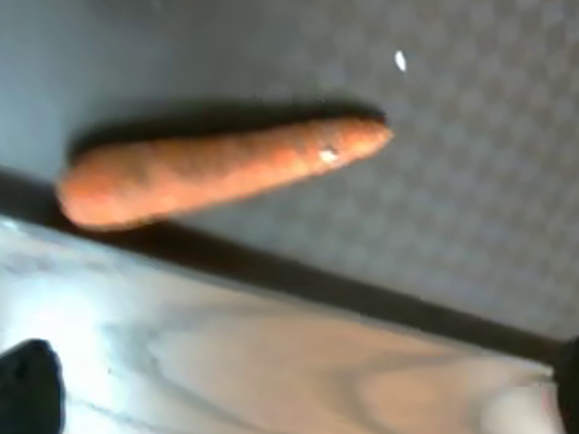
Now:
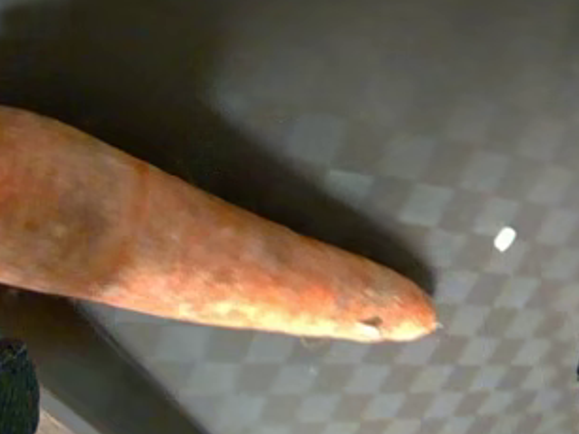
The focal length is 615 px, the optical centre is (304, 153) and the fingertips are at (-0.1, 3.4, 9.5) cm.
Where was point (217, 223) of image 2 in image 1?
[203, 147]
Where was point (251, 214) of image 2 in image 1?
[223, 132]
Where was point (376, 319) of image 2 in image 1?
[330, 148]
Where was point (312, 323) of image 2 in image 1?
[291, 169]
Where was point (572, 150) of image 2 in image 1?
out of view
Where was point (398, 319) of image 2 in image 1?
[348, 142]
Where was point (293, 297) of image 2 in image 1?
[269, 161]
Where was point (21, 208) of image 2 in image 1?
[113, 188]
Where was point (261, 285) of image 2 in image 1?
[246, 165]
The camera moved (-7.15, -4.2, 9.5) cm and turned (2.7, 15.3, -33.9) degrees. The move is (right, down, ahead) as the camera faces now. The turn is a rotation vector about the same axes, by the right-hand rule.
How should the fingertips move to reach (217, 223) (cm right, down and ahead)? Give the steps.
Match in image 1: (203, 147)
Lens distortion: small
Without the rotation = (203, 147) rotated by (-2.7, -15.3, 33.9) degrees = (47, 65)
Disparity in x = 47 − 217 = -170 px
Pixels from centre = 47 − 304 = -257 px
Depth = (focal length × move right − pixels from centre × move ahead) / disparity = (615 × (-7.15) − (-257) × 9.5) / (-170) = (-4397.25 − (-2441.5)) / (-170) = -1955.75 / (-170) = 11.5 cm
Right of the camera = (x − centre x) × depth / focal length = (217 − 304) × 11.5 / 615 = -1.6 cm
Down from the camera = (y − centre y) × depth / focal length = (223 − 153) × 11.5 / 615 = 1.3 cm
From the fingertips = (right, down, depth) − fingertips = (-1.6, 1.3, 11.5) − (-0.1, 3.4, 9.5) = (-1.5, -2.1, 2.0) cm
If I closed now, would that point be between the fingertips? no
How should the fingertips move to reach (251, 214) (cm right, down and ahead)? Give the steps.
Match in image 1: (223, 132)
Lens distortion: small
Without the rotation = (223, 132) rotated by (-2.7, -15.3, 33.9) degrees = (76, 65)
Disparity in x = 76 − 251 = -175 px
Pixels from centre = 76 − 304 = -228 px
Depth = (focal length × move right − pixels from centre × move ahead) / disparity = (615 × (-7.15) − (-228) × 9.5) / (-175) = (-4397.25 − (-2166)) / (-175) = -2231.25 / (-175) = 12.8 cm
Right of the camera = (x − centre x) × depth / focal length = (251 − 304) × 12.8 / 615 = -1.1 cm
Down from the camera = (y − centre y) × depth / focal length = (214 − 153) × 12.8 / 615 = 1.3 cm
From the fingertips = (right, down, depth) − fingertips = (-1.1, 1.3, 12.8) − (-0.1, 3.4, 9.5) = (-1.0, -2.1, 3.3) cm
If I closed now, would that point be between the fingertips? no
